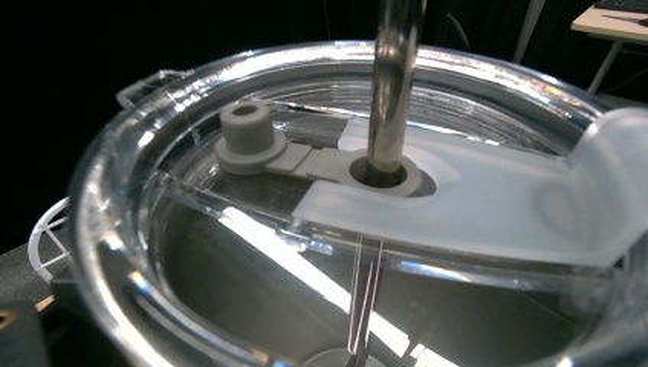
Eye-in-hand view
Q1. Which has the lower depth value, point (16, 242) or point (549, 45)?
A1. Point (16, 242)

Q2. If I drew a straight line from point (564, 46) to point (567, 22), how long would it be, in centimetres? No need to be exact. Don't use digits.
A2. Eleven centimetres

Q3. Range to point (266, 16), in centimetres? No need to be exact. Don't use digits.
A3. One hundred forty-five centimetres

